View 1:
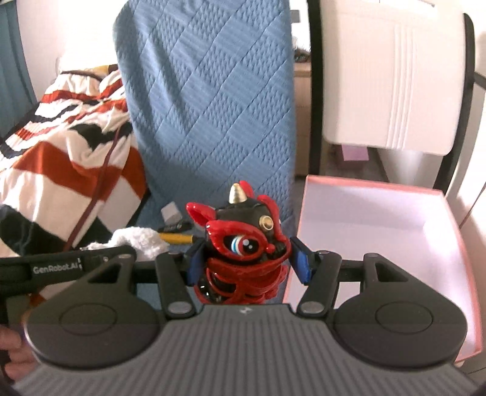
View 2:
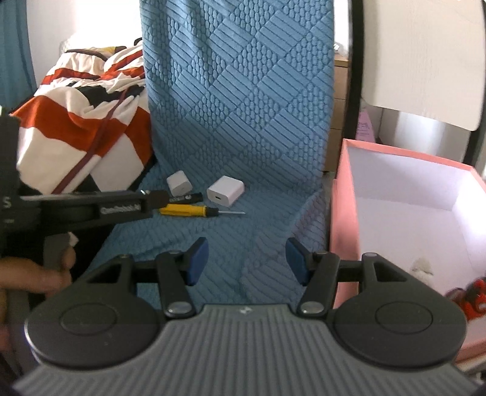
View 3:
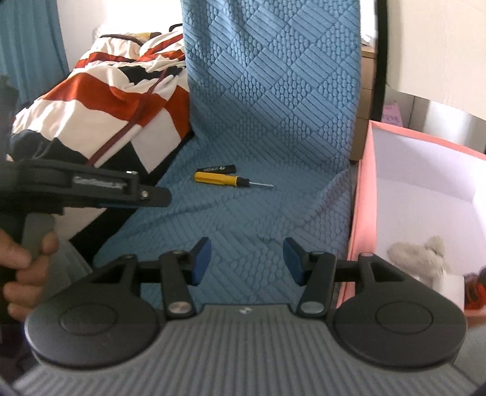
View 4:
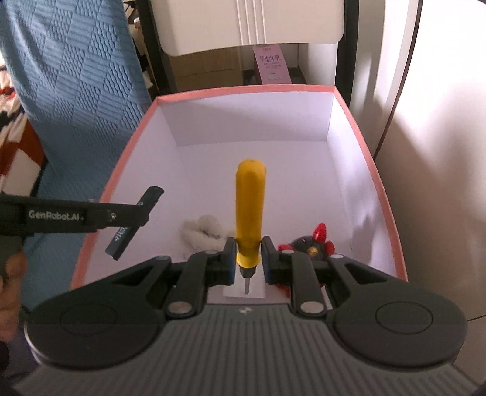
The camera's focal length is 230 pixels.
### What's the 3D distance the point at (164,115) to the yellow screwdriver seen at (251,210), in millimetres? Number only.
296

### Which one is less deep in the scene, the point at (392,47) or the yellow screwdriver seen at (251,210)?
yellow screwdriver seen at (251,210)

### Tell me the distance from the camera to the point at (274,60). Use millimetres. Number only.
963

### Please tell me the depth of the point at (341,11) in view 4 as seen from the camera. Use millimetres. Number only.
218

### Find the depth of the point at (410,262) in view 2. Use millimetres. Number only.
267

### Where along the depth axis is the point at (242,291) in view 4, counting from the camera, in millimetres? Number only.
229

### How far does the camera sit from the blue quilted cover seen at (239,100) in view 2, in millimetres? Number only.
332

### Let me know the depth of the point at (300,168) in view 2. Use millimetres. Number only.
362

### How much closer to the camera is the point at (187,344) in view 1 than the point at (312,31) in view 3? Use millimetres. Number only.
233

